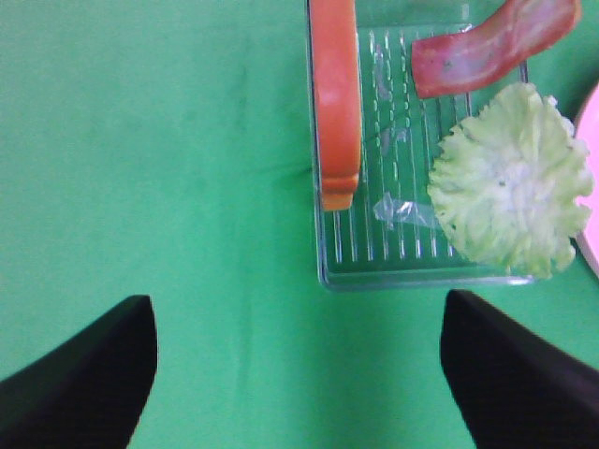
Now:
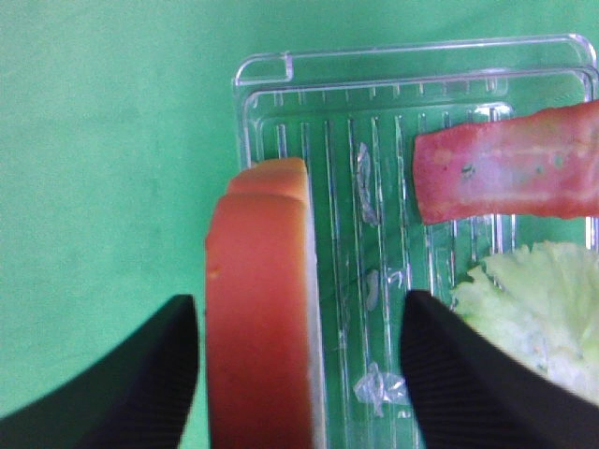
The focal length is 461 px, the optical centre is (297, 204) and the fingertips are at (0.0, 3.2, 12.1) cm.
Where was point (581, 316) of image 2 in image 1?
[519, 128]
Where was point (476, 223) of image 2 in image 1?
[454, 100]
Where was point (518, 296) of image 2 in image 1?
[484, 141]
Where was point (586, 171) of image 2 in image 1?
[513, 36]
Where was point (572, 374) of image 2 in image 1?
[518, 173]
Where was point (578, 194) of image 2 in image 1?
[511, 52]
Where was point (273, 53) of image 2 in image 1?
out of view
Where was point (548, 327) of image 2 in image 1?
[503, 151]
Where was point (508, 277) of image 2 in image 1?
[477, 130]
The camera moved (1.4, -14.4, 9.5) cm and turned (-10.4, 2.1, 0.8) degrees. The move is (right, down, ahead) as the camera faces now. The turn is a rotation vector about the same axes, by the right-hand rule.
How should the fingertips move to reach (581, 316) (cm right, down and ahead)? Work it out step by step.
Match in image 1: (519, 128)
Lens distortion: small
With the camera's turn undone = (519, 128) rotated by (10.4, -2.1, -0.8) degrees = (507, 37)
Disparity in y = 37 - 316 = -279 px
Pixels from centre = 37 - 204 = -167 px
Depth = (focal length * move down - pixels from centre * move ahead) / disparity = (461 * (-14.4) - (-167) * 9.5) / (-279) = (-6638.4 - (-1586.5)) / (-279) = -5051.9 / (-279) = 18.1 cm
Right of the camera ≈ 11.0 cm
Down from the camera ≈ 4.4 cm
From the fingertips = (right, down, depth) - fingertips = (11.0, 4.4, 18.1) - (0.0, 3.2, 12.1) = (11.0, 1.2, 6.0) cm
Between the fingers? no
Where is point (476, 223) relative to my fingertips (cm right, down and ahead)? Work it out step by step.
Match in image 1: (454, 100)
Lens distortion: small
With the camera's turn undone = (454, 100) rotated by (10.4, -2.1, -0.8) degrees = (442, 7)
Disparity in y = 7 - 223 = -216 px
Pixels from centre = 7 - 204 = -197 px
Depth = (focal length * move down - pixels from centre * move ahead) / disparity = (461 * (-14.4) - (-197) * 9.5) / (-216) = (-6638.4 - (-1871.5)) / (-216) = -4766.9 / (-216) = 22.1 cm
Right of the camera = (x - centre x) * depth / focal length = (476 - 297) * 22.1 / 461 = 8.6 cm
Down from the camera = (y - centre y) * depth / focal length = (223 - 204) * 22.1 / 461 = 0.9 cm
From the fingertips = (right, down, depth) - fingertips = (8.6, 0.9, 22.1) - (0.0, 3.2, 12.1) = (8.6, -2.3, 10.0) cm
Between the fingers? no
